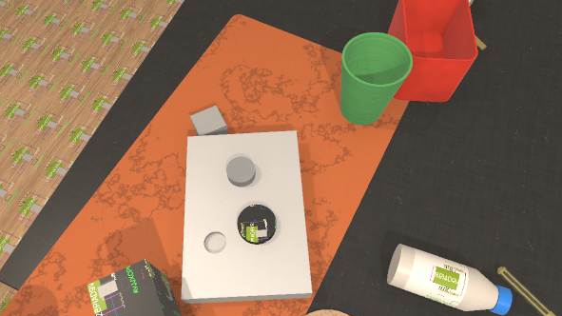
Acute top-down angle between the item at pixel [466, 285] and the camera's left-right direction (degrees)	19
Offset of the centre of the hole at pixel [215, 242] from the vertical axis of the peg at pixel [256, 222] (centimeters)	5.4
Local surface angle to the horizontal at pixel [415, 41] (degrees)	0
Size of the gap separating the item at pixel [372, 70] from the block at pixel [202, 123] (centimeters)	16.4
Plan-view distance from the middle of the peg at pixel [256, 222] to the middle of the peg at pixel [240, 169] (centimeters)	7.2
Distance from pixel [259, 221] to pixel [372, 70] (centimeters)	27.1
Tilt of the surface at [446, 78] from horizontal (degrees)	90
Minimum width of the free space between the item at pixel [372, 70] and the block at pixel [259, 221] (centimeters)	7.9
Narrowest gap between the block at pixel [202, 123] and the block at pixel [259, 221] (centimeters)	0.6
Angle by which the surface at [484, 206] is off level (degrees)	0
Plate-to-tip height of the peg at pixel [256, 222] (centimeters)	1.0
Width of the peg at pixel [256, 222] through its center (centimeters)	4.7
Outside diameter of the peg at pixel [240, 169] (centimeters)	3.6
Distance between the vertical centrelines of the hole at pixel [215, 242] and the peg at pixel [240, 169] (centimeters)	9.4
